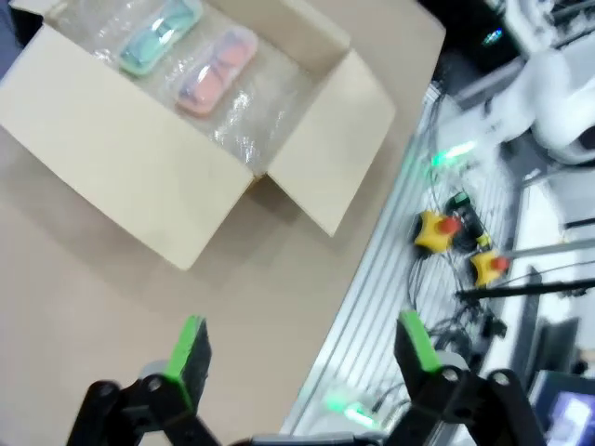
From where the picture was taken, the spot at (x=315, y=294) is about 48.1 centimetres away.
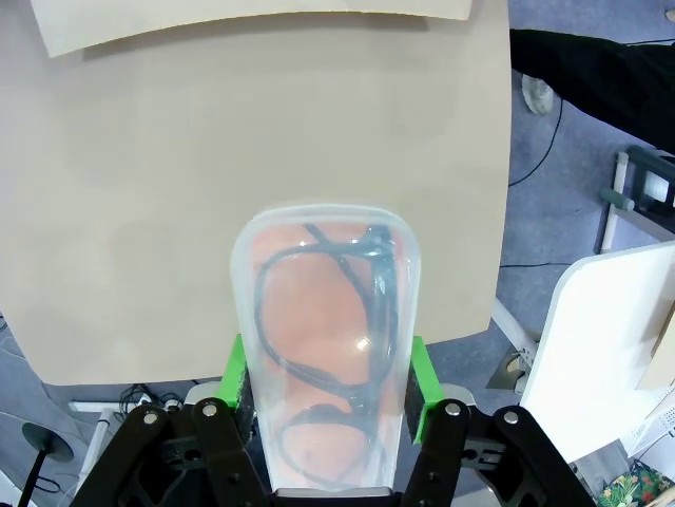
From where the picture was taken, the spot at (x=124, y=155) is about 29.2 centimetres away.
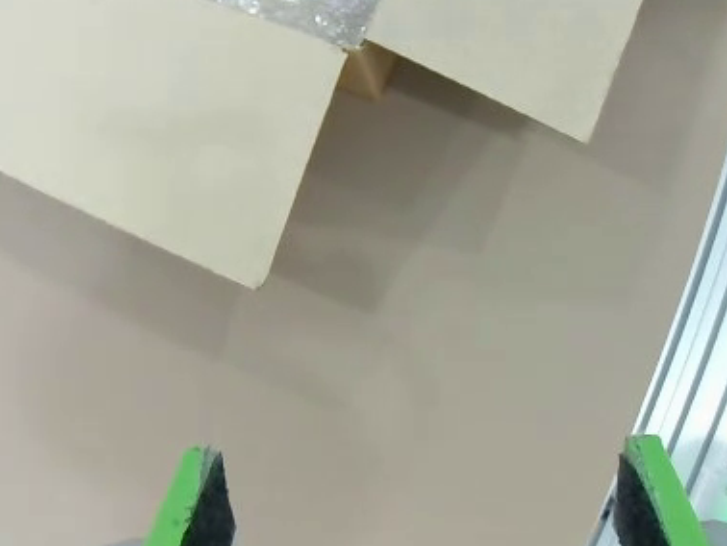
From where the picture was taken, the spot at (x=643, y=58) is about 39.6 centimetres away.
